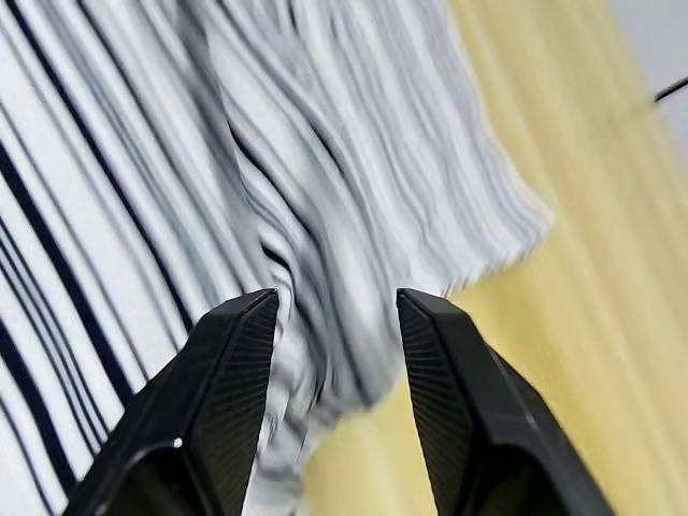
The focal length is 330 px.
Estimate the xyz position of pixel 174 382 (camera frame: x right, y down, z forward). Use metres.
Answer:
(-0.030, 0.019, 0.059)

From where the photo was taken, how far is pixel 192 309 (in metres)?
0.104

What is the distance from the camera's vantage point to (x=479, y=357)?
62 mm

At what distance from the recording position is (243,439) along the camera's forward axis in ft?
0.233

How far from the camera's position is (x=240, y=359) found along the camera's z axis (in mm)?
70

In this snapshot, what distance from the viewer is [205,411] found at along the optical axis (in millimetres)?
56

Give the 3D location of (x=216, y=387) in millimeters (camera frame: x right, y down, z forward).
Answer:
(-23, 20, 59)

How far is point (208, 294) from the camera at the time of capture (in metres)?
0.107

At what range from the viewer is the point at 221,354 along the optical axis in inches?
2.53

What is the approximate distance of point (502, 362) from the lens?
0.201 ft

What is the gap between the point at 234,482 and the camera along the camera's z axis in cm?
6.6
